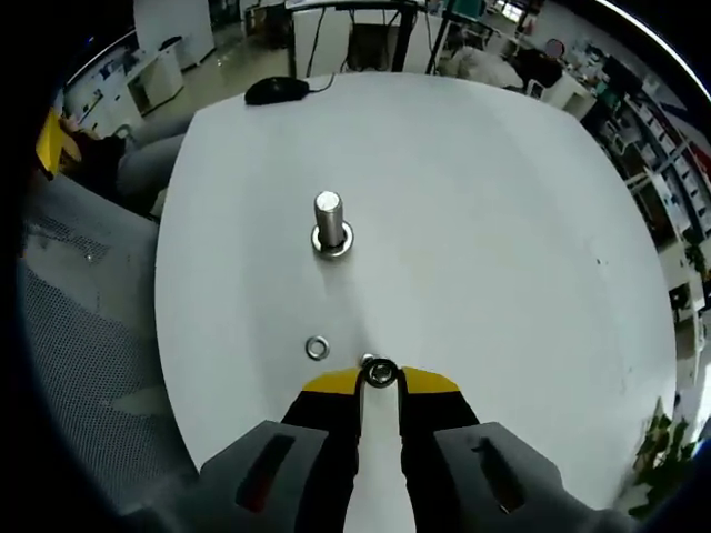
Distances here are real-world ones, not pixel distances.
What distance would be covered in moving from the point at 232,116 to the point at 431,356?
0.424 m

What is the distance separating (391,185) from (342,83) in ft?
0.841

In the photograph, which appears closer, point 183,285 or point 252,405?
point 252,405

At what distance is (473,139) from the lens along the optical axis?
11.42 inches

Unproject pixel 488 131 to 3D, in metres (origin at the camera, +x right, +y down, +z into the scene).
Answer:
(0.189, -0.221, 0.307)

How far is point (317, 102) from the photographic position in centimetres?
28.6

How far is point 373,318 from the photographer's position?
18.5 cm

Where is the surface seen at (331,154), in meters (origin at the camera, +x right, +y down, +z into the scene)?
(-0.048, -0.127, 0.245)

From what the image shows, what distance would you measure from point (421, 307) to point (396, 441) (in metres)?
0.117

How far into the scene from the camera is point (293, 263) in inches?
7.64

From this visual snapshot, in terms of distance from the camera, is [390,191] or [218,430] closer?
[218,430]

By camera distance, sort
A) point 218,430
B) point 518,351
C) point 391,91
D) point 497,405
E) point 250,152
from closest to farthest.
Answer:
point 218,430 < point 497,405 < point 518,351 < point 250,152 < point 391,91

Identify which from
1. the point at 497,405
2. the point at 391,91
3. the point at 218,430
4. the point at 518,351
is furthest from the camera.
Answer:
the point at 391,91

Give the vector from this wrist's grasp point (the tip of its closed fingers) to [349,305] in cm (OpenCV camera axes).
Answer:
(-3.0, -2.3, 5.9)

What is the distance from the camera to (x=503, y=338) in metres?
0.189

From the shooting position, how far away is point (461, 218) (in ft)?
0.758

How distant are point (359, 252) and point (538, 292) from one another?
19.7 cm

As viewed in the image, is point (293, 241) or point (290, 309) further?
point (293, 241)

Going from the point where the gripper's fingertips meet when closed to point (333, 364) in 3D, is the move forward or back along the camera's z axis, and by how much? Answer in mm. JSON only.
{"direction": "forward", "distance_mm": 40}

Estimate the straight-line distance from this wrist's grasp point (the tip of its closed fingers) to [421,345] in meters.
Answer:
0.060

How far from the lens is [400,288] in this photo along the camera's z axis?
19.7 centimetres

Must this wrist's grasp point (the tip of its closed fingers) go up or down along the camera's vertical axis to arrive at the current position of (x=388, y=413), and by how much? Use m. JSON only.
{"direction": "down", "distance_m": 0.061}

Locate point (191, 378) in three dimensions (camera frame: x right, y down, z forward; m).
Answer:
(-0.162, 0.101, 0.144)

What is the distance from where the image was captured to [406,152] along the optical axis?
0.258 meters

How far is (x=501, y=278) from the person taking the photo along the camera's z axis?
0.211 metres

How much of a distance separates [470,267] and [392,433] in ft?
0.540

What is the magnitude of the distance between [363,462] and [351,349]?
0.100 m
